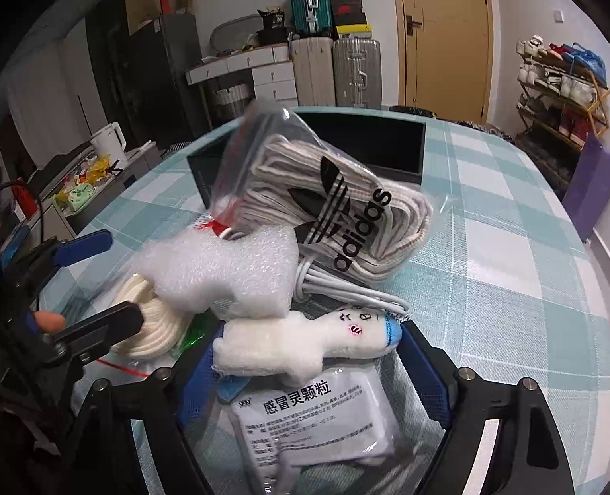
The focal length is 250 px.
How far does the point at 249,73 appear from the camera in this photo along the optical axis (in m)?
1.731

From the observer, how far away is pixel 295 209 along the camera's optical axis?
11.6 cm

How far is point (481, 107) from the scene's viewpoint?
64.14 inches

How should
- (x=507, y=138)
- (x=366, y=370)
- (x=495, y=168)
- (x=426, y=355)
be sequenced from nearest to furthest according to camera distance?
(x=426, y=355), (x=366, y=370), (x=495, y=168), (x=507, y=138)

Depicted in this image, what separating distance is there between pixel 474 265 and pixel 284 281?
15.1 cm

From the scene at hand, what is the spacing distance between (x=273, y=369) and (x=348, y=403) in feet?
0.133

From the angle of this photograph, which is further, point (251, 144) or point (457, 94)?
point (457, 94)

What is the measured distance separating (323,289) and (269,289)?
0.027m

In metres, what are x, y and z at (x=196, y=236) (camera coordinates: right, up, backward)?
(-0.052, 0.006, -0.109)

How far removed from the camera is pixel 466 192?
0.225 meters

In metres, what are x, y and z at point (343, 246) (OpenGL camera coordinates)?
(0.017, 0.000, -0.109)

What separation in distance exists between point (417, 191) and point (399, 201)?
1.5 cm

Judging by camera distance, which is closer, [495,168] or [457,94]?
[495,168]

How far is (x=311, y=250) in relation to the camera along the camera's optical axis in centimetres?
11.4

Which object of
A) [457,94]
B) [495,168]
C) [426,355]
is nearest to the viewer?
[426,355]

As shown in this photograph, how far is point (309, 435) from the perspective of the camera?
83 mm

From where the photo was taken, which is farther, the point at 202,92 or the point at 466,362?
the point at 202,92

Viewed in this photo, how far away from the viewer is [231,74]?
1755 mm

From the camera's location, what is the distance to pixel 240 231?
0.129 meters

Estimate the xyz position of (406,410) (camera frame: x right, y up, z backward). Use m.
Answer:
(0.051, -0.083, -0.096)

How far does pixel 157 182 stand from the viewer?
0.334 m

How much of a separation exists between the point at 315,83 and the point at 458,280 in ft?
6.259

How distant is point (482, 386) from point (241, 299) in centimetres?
9.5
